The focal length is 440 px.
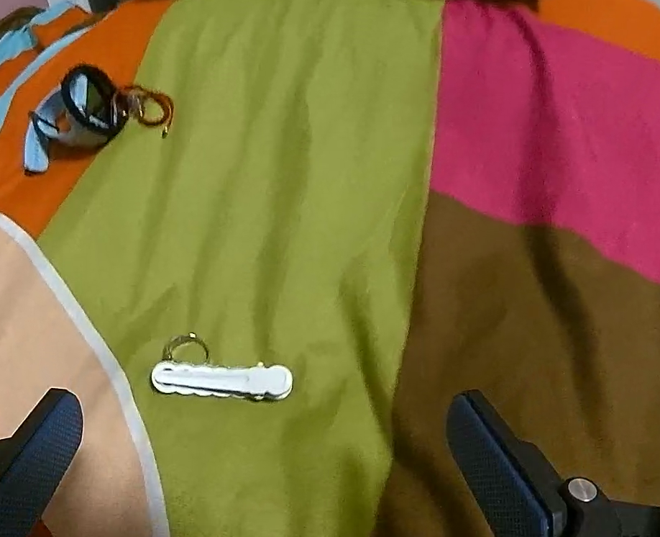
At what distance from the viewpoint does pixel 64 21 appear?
756 mm

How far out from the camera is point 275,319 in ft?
0.658

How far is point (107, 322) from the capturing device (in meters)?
0.198

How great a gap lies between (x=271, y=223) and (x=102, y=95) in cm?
16.0

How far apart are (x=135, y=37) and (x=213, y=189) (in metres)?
0.181

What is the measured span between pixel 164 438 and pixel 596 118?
0.276 metres

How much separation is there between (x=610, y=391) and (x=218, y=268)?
0.631ft

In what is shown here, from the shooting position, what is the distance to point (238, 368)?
0.609 ft

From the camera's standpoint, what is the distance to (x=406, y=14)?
262 mm

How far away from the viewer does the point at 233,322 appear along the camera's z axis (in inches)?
7.91

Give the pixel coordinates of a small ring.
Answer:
(187,346)

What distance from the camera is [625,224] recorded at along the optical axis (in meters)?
0.193

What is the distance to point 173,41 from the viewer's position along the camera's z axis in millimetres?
286

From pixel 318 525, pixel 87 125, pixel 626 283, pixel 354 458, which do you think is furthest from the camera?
pixel 87 125

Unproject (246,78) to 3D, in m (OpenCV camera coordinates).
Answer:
(-0.050, -0.121, 0.260)

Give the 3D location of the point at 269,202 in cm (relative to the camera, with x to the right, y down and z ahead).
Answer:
(-3.2, -3.5, 22.9)

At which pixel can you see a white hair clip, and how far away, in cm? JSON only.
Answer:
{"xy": [222, 381], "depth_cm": 17.6}

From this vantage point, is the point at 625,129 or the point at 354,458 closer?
the point at 354,458

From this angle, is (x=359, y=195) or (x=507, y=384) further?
(x=359, y=195)
